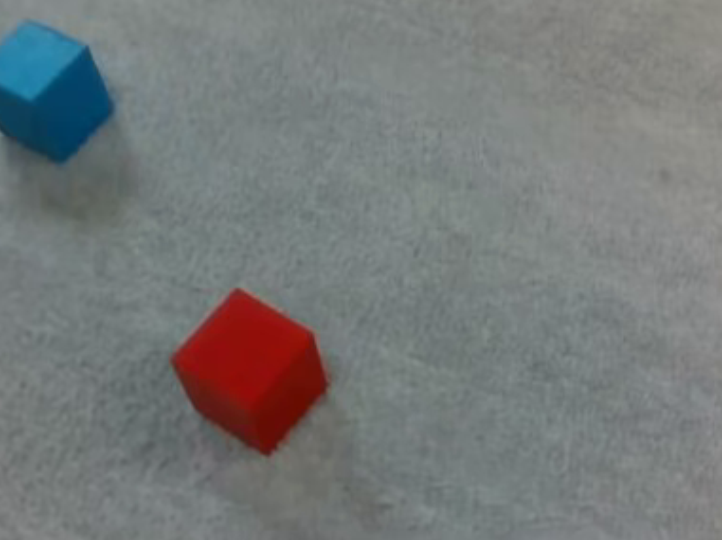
[INFO] which farther the blue cube at (40, 90) vs the red cube at (251, 370): the blue cube
[INFO] required jaw opening for the red cube at (251, 370): 5.3 cm
